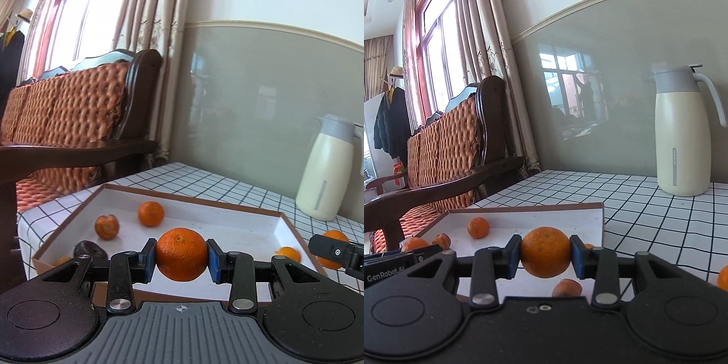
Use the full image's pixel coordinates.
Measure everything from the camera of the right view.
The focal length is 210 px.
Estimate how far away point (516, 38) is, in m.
0.671
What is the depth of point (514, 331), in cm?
4.4
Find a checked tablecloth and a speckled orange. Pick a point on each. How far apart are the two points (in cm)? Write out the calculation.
Checked tablecloth: at (676, 224), depth ≈ 30.0 cm
Speckled orange: at (545, 256), depth ≈ 11.5 cm
Offset across the image ≈ 21.9 cm
Depth offset = 30.0 - 11.5 = 18.5 cm
Total distance = √(offset across the image² + depth offset²) = √(21.9² + 18.5²) = 28.7 cm
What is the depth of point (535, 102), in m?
0.744
